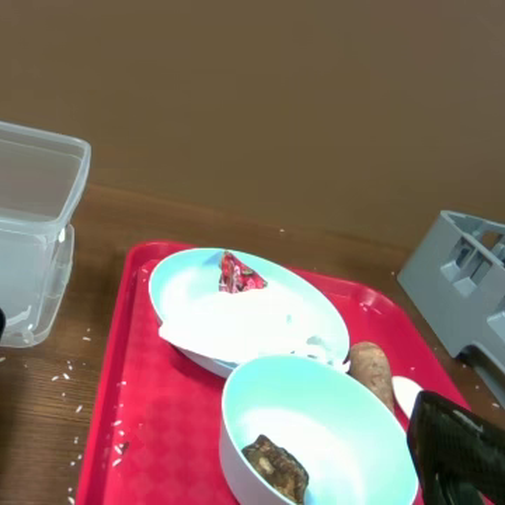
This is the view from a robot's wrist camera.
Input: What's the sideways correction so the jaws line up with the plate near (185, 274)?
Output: 0.006 m to the left
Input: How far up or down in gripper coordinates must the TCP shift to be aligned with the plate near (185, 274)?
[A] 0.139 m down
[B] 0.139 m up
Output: [A] 0.139 m down
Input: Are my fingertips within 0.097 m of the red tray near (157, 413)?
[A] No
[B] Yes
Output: [A] No
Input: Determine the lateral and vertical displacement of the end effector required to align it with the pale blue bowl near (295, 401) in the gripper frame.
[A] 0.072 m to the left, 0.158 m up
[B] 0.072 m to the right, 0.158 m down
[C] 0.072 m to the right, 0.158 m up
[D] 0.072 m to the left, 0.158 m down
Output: [B] 0.072 m to the right, 0.158 m down
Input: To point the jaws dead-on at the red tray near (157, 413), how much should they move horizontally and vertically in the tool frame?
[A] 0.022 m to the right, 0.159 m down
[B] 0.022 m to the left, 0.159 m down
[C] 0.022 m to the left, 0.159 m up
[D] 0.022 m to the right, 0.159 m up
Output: [B] 0.022 m to the left, 0.159 m down
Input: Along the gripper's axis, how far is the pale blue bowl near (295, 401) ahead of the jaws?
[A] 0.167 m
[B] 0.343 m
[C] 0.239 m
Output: [A] 0.167 m
